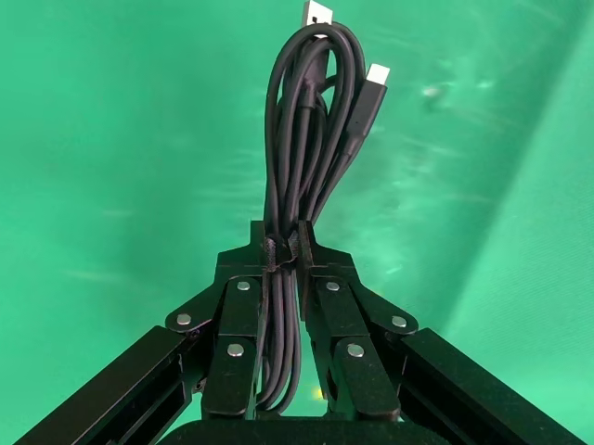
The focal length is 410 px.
- distance camera to the point at (170, 263): 9.4 inches
- sensor-to-point at (130, 212) distance: 9.2 inches
- Euclidean the point at (152, 31)–the point at (378, 30): 4.9 inches
- range the point at (170, 263) to the point at (225, 20): 5.6 inches
- distance camera to the point at (152, 31): 8.8 inches
